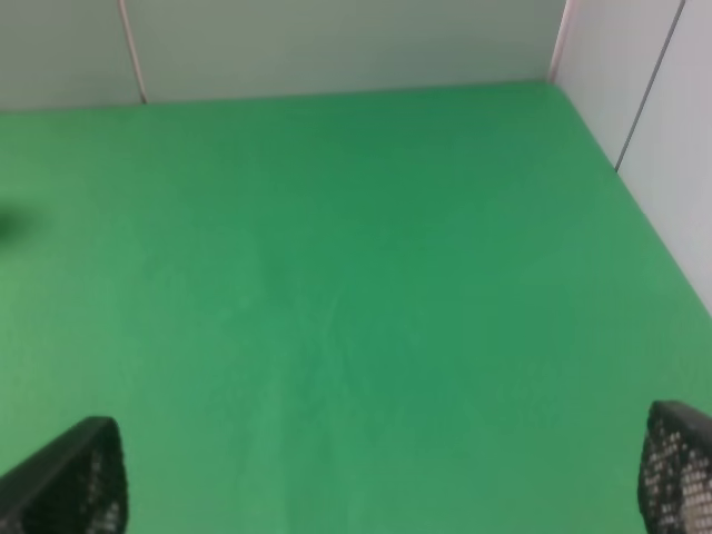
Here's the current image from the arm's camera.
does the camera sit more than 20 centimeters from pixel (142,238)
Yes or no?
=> yes
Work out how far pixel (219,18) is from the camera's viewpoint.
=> 60.4 centimeters
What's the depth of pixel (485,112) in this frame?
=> 65.8 centimeters
